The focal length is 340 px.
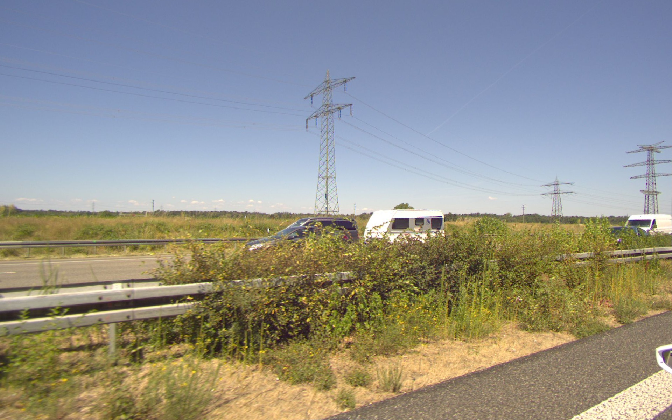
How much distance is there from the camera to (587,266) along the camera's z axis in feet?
23.4

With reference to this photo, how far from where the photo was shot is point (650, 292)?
275 inches

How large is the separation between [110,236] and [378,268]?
2165 centimetres

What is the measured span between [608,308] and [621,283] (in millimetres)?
2710

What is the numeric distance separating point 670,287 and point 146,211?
1076 inches

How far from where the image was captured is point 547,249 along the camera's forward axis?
6.92 metres

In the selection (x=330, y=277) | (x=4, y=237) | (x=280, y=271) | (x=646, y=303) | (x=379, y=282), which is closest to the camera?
(x=280, y=271)

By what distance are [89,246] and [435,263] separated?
21.5 metres

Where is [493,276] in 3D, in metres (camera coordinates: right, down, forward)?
(2.42, 0.96, 5.39)

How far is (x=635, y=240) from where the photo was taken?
32.6 feet

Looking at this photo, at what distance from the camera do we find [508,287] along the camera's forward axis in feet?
19.3

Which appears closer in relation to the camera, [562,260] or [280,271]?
[280,271]

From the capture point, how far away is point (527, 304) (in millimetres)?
4736

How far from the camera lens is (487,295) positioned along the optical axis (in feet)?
16.8

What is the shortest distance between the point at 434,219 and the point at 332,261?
1921 centimetres

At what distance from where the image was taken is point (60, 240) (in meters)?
17.2

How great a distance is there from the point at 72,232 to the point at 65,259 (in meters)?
7.28

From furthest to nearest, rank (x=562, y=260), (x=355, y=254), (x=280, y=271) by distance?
(x=562, y=260), (x=355, y=254), (x=280, y=271)

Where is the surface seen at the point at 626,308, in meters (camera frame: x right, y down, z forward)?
(4.62, 1.48, 5.54)

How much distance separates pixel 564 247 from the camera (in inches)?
291

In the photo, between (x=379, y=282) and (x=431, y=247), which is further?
(x=431, y=247)

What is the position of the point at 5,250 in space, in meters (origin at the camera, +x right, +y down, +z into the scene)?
(-17.02, 1.86, 17.60)

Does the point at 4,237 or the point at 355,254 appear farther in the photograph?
the point at 4,237
